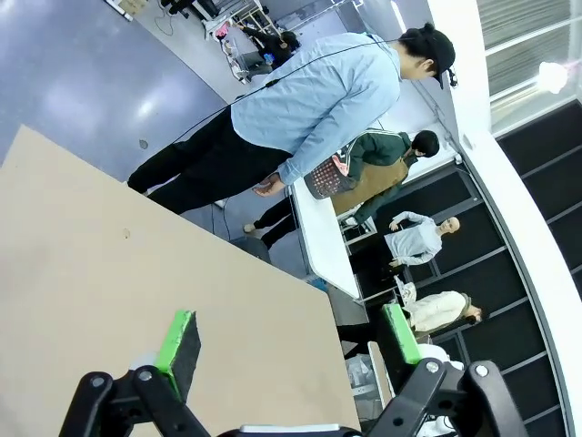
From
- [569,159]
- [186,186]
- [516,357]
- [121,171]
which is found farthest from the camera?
[569,159]

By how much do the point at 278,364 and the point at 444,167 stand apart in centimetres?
564.1

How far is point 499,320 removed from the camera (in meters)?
3.857

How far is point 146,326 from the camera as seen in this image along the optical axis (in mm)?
490

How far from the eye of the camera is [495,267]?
4.240 meters

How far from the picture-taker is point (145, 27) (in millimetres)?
2472

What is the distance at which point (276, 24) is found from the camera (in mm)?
4469

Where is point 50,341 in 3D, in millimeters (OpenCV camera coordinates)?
(-310, 152, 328)

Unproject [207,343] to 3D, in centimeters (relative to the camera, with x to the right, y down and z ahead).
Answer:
(-15.9, 23.2, 60.0)

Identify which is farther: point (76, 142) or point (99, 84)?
point (99, 84)

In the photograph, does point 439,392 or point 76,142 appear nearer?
point 439,392

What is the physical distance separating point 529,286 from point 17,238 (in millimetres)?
5171

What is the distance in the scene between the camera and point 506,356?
11.725ft

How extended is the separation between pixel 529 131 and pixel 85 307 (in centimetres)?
632.3

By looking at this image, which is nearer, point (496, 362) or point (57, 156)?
point (57, 156)

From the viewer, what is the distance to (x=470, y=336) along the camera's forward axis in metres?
4.001

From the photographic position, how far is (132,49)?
2.183 m

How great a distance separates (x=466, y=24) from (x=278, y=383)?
401.4 centimetres

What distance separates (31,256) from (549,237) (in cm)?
540.9

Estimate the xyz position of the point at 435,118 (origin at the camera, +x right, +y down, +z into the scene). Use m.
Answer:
(2.557, -1.850, 5.218)

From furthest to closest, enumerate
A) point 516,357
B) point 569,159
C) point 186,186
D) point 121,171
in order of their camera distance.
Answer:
point 569,159 > point 516,357 > point 121,171 > point 186,186

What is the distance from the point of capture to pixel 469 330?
13.300ft

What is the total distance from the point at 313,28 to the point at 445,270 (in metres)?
4.427
